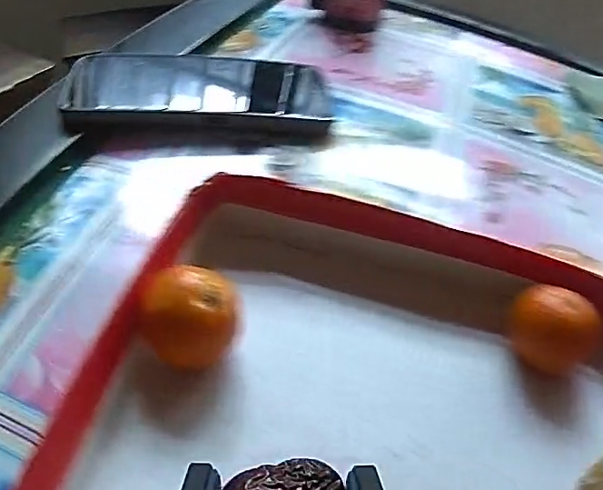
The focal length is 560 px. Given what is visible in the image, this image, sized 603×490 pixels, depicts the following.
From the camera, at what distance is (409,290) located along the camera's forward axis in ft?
0.789

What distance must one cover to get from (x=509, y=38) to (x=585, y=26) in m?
0.713

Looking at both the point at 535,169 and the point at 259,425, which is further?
the point at 535,169

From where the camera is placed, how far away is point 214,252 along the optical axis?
0.241 m

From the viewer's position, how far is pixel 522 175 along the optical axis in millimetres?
339

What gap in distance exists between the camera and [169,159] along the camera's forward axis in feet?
0.984

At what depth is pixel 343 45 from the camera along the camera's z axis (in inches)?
17.86

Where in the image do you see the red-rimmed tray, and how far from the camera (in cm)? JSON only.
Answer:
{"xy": [70, 412], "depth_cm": 15.5}

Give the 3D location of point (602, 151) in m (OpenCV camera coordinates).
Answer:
(0.233, -0.080, 0.389)

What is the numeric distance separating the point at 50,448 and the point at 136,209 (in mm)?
144

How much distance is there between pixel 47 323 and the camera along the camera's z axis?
0.689 feet

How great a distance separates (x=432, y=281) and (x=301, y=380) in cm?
7.9

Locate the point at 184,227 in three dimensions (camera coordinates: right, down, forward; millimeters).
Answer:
(-47, -8, 226)

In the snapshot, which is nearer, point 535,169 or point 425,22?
point 535,169

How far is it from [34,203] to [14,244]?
31 millimetres

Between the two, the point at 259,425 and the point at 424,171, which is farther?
the point at 424,171

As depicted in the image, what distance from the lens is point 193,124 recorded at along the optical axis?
0.317m

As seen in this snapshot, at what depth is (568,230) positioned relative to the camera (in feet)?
0.993
